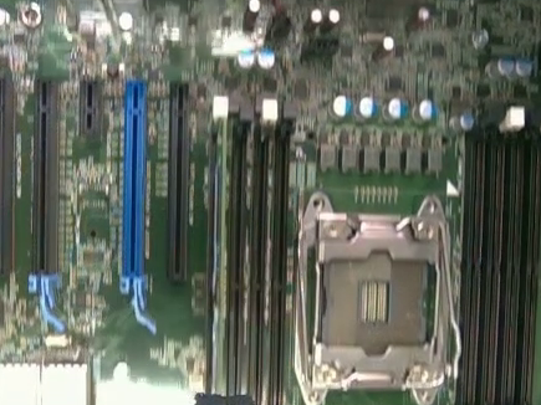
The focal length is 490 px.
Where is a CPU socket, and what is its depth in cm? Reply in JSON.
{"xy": [373, 298], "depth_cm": 23.6}
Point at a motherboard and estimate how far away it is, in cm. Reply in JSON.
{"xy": [269, 186], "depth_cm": 23.3}
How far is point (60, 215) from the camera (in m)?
0.230
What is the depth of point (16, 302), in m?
0.231
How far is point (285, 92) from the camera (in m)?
0.233
